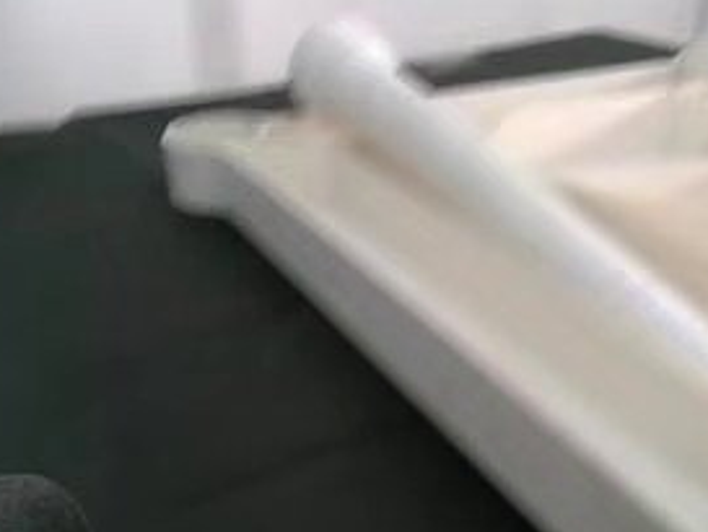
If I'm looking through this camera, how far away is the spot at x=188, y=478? about 303 millimeters
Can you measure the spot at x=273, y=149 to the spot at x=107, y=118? about 205 millimeters
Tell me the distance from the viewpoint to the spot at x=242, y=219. about 436 millimeters
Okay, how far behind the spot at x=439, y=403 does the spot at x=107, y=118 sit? about 317 millimeters
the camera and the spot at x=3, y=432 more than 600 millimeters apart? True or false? false
